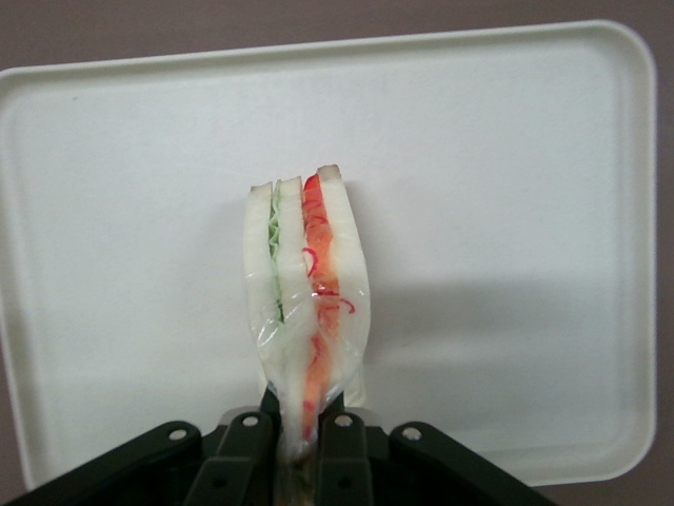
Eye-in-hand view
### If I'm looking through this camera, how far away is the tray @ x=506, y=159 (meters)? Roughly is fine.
Maybe 0.24 meters.

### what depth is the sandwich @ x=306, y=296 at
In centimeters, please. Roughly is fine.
It's roughly 16 centimeters from the lens.

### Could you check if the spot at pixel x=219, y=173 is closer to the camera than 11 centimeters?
no

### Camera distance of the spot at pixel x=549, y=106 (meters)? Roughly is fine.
Somewhere near 0.24 meters.

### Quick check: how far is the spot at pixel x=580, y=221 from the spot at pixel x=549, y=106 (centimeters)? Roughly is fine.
Somewhere around 7 centimeters.

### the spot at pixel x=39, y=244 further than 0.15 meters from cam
yes

